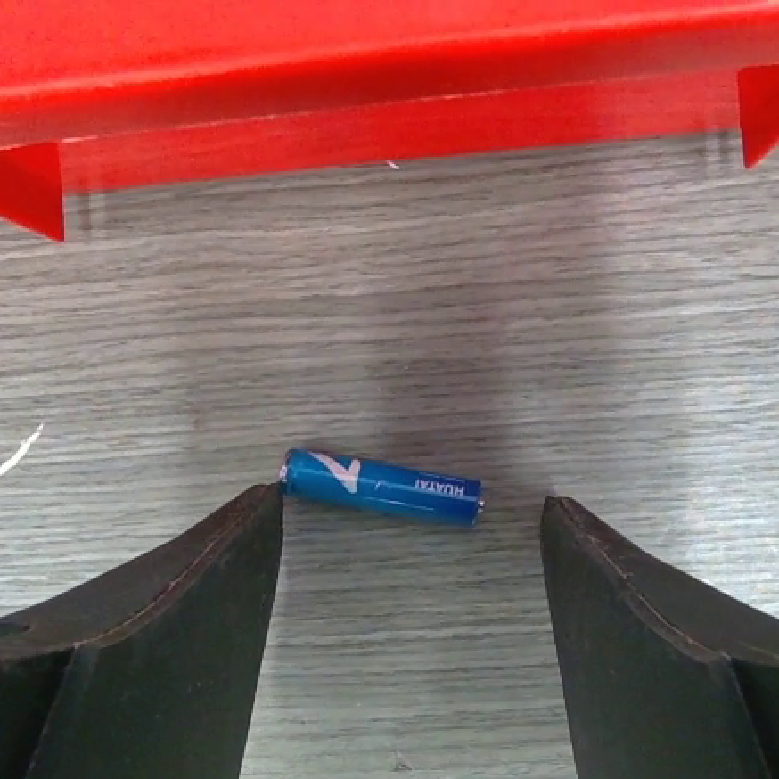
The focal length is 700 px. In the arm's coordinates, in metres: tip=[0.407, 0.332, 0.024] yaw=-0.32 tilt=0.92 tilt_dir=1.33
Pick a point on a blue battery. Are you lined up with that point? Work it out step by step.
Blue battery: at (384, 483)
Going straight down, the gripper lands at: (408, 511)
Gap right in the image: about -0.004 m
Gap up in the image: about 0.007 m
Image right, in the arm's axes = (cos(yaw), sin(yaw)) = (cos(-0.32), sin(-0.32)) = (0.949, -0.315)
Image up, in the arm's axes = (-sin(yaw), cos(yaw)) = (0.315, 0.949)
Move = gap right * image right + gap up * image up = -0.004 * (0.949, -0.315) + 0.007 * (0.315, 0.949) = (-0.002, 0.008) m
Goal = tip + move = (0.407, 0.332) + (-0.002, 0.008) = (0.405, 0.340) m
Distance to move = sqrt((-0.002)^2 + 0.008^2) = 0.008 m
Lined up (within 0.02 m)? 0.008 < 0.02, so yes
